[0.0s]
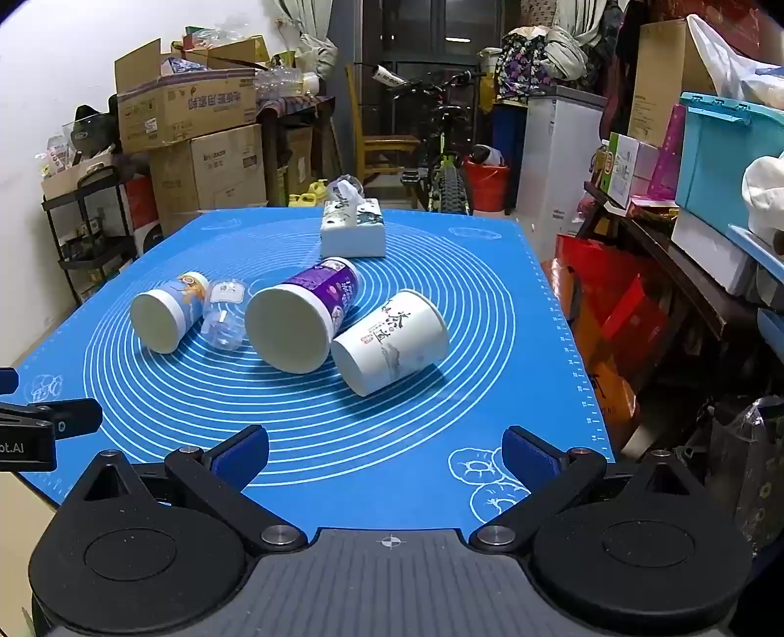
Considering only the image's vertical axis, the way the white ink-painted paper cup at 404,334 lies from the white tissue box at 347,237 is down.
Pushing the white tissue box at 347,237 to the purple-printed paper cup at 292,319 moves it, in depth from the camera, closer
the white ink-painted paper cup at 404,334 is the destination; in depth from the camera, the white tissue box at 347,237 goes closer
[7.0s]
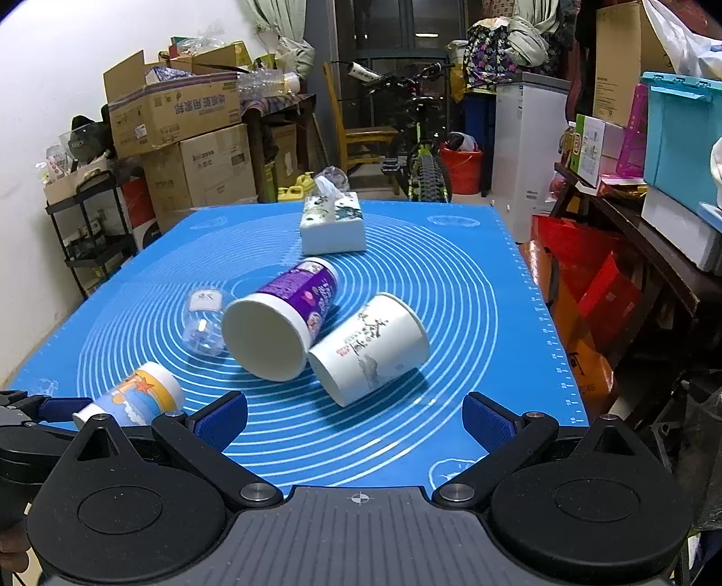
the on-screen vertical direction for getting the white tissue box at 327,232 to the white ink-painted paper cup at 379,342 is down
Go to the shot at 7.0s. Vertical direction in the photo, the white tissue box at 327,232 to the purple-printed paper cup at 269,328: down.
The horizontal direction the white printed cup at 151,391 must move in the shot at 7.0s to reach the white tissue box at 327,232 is right.
